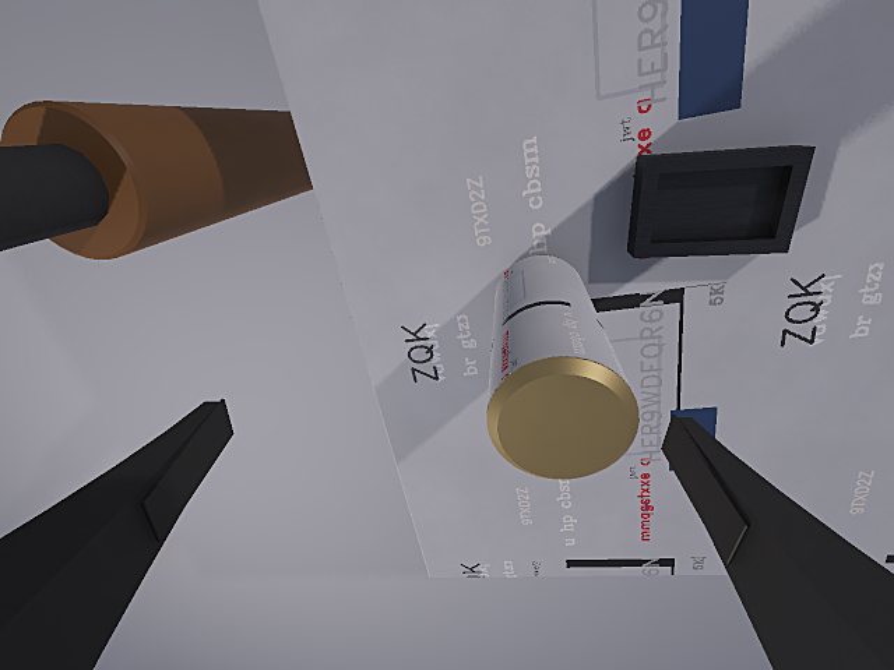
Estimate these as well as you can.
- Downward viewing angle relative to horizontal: 63°
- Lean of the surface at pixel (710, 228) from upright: 90°
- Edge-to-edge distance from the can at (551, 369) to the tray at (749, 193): 2.9 centimetres
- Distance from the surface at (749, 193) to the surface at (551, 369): 16.9 centimetres
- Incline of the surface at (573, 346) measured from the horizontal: 90°
